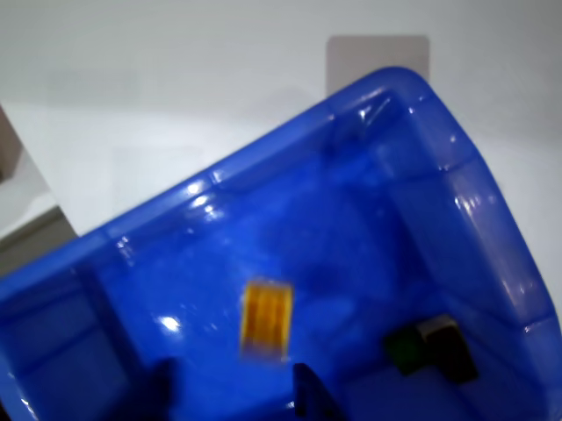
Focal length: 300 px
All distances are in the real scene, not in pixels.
Pixel (527, 308) and pixel (421, 270): distance? Answer: around 0.063 m
From pixel (186, 405), how far is pixel (246, 400)? Answer: around 0.039 m
Measure the straight-line distance from pixel (108, 300) to pixel (439, 16). Answer: around 0.246 m
Please tell me the depth of pixel (527, 308) as seen from the camera. Answer: around 0.103 m
Estimate depth: pixel (395, 298). Answer: around 0.170 m
What's the distance to pixel (246, 400) from the camera position? Answer: around 0.188 m
Estimate depth: pixel (186, 405). Answer: around 0.193 m
Find the distance between pixel (439, 16) and the camera. Answer: around 0.154 m
